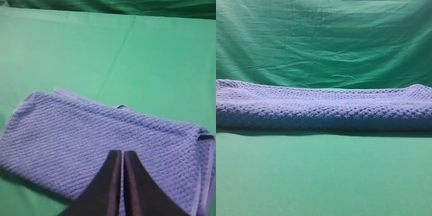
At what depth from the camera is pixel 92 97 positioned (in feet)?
1.711

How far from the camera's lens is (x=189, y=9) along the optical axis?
23.03 inches

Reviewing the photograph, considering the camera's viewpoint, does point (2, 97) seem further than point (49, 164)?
Yes

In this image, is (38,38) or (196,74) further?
(38,38)

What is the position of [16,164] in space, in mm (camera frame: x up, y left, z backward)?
(-108, 176, -452)

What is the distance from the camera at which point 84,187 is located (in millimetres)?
394

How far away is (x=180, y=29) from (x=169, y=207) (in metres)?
0.563

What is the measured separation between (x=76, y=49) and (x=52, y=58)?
0.232ft

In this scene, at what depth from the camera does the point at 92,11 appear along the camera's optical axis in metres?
0.729

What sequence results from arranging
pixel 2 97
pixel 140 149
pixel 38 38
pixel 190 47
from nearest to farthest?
pixel 140 149
pixel 190 47
pixel 2 97
pixel 38 38

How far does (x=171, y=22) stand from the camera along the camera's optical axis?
579mm

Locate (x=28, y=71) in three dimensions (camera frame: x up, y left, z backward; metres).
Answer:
(0.099, 0.218, -0.632)

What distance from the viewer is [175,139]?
0.386 m

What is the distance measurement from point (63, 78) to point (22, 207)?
300 mm

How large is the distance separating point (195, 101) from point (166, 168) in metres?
0.156

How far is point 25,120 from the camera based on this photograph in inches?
19.29

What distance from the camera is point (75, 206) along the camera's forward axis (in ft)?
0.234

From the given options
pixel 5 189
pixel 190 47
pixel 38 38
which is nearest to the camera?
pixel 5 189

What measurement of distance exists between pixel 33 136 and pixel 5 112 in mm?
149

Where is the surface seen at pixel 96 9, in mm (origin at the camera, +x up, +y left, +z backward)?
(315, 35, -718)

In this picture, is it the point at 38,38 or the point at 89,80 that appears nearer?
the point at 89,80

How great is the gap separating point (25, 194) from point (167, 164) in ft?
0.904

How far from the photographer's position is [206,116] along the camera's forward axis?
0.421 metres
